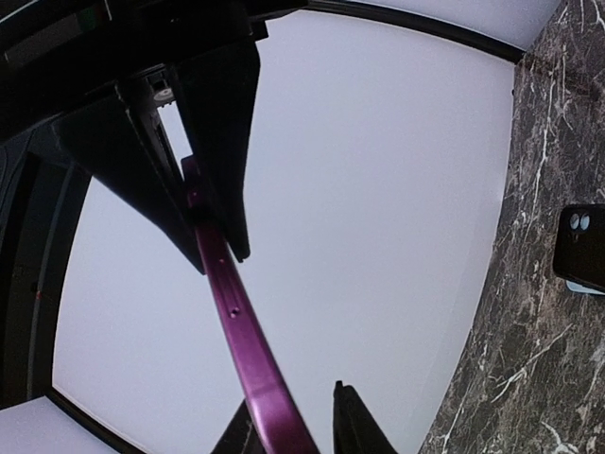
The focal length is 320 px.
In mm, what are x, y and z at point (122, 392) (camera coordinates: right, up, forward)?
(-426, -406, 654)

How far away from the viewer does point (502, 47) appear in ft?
1.877

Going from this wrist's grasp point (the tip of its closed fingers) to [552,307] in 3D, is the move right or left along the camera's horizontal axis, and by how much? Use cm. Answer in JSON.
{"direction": "right", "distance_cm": 29.9}

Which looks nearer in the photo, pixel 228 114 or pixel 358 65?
pixel 228 114

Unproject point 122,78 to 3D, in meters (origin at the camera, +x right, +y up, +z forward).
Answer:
(-0.037, 0.032, 0.058)

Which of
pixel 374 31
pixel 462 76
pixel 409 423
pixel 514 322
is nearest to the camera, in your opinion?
pixel 514 322

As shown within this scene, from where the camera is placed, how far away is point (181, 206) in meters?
0.093

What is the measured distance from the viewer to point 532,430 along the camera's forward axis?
0.762ft

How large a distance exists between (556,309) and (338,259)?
15.47 inches

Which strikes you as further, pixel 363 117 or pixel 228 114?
pixel 363 117

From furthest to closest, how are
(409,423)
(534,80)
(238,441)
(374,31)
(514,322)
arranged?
(374,31)
(409,423)
(534,80)
(514,322)
(238,441)

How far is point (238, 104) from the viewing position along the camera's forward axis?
76mm

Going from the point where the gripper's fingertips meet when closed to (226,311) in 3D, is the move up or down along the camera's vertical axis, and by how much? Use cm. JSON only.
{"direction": "up", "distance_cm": 3.6}

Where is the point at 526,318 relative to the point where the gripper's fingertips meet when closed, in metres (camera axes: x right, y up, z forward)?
(0.302, -0.064, 0.249)

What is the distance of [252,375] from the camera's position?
60 mm

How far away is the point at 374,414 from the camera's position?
550 mm

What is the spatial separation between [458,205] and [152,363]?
28.87 inches

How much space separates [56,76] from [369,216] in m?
0.587

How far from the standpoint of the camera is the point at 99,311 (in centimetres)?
68.7

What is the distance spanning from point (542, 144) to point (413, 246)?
300 millimetres

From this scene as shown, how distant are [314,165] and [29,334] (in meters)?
2.042

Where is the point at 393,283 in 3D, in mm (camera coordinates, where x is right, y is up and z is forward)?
(184, -102, 580)

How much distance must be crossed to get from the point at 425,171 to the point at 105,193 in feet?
2.444

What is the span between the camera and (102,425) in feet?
2.145

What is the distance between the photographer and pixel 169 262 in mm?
665

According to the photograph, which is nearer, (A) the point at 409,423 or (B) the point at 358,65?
(A) the point at 409,423

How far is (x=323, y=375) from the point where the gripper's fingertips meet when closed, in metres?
0.542
